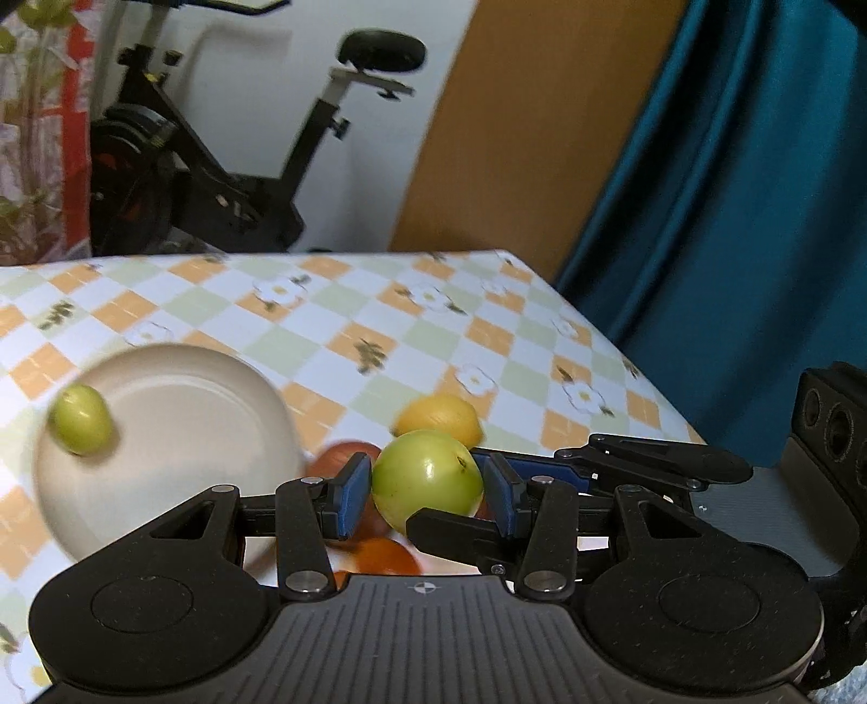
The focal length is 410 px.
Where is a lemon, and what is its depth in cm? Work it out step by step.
Pixel: (450, 414)
Edges: (401, 411), (480, 424)
Size in pixels = sqrt((480 - 401)^2 + (424 - 411)^2) = 80 px
Actual size: about 5.7 cm
Depth = focal length * actual size / size in pixels = 410 * 5.7 / 80 = 29.2 cm
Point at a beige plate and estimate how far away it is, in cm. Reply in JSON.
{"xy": [196, 416], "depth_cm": 26.0}
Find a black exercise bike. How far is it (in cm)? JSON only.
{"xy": [142, 196], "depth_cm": 84.6}
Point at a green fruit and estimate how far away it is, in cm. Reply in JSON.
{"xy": [426, 470], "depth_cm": 14.4}
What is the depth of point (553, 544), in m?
0.07
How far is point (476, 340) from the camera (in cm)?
45.4
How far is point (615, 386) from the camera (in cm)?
47.6
